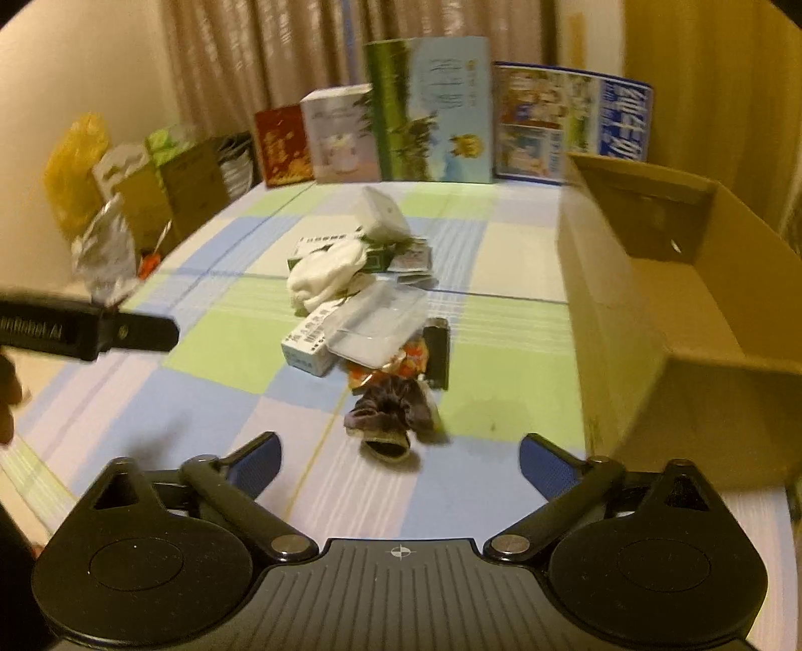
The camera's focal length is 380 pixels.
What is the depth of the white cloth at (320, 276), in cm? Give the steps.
Real span ≈ 8.9 cm
Opposite edges: (290, 296), (365, 247)
Span in the image = √((365 − 290)² + (296 − 247)²) = 90 px
Distance from the camera = focal length × real span ÷ span in the image = 380 × 8.9 ÷ 90 = 37.6 cm
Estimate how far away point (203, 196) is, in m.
1.207
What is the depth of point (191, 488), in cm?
7.5
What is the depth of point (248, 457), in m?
0.100
